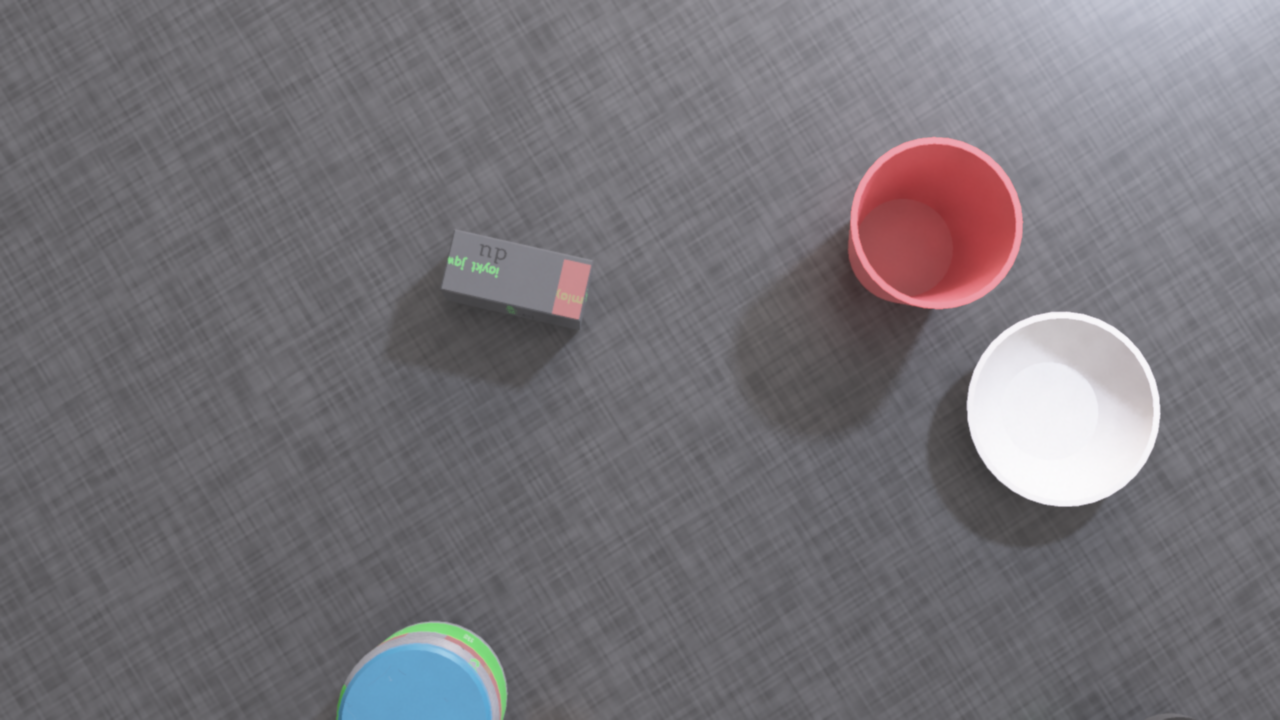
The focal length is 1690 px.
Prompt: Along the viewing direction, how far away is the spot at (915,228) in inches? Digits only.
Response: 36

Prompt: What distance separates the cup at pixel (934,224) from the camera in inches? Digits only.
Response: 36

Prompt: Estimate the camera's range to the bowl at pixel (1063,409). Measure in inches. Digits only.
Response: 36

